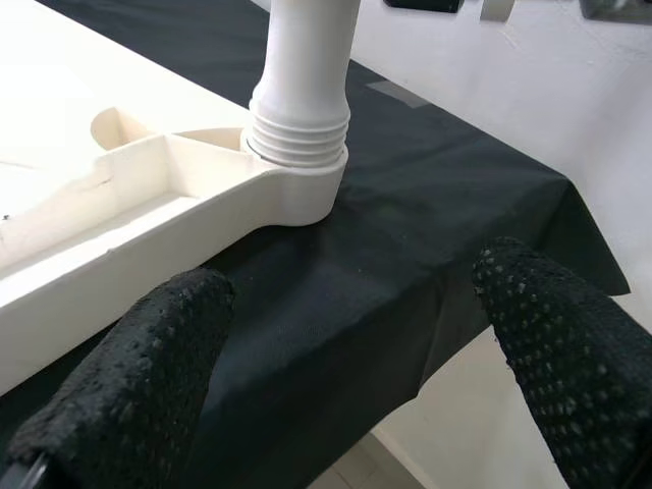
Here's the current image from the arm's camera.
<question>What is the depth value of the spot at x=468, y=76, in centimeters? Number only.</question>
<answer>44.8</answer>
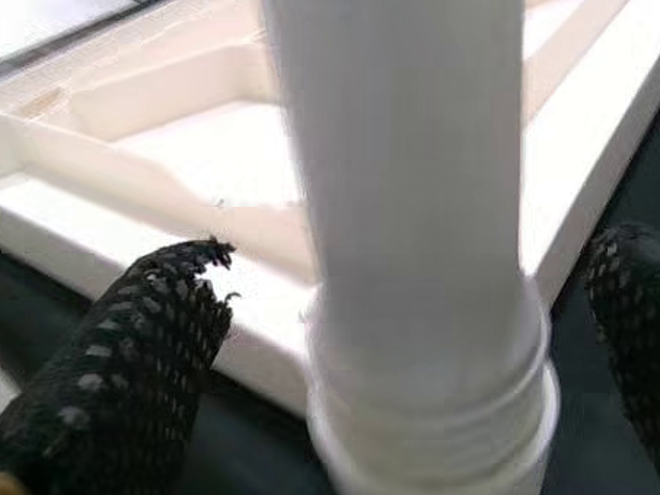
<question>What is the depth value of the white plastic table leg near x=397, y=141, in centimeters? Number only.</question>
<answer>5.7</answer>
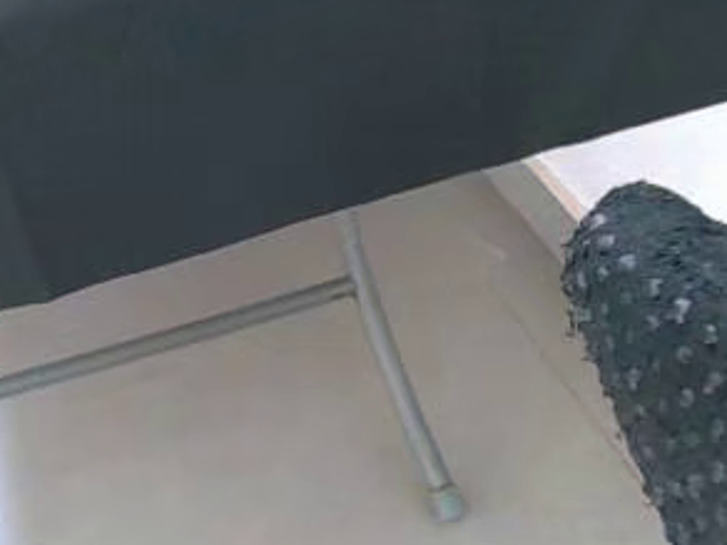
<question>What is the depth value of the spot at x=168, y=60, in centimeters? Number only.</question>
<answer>25.4</answer>
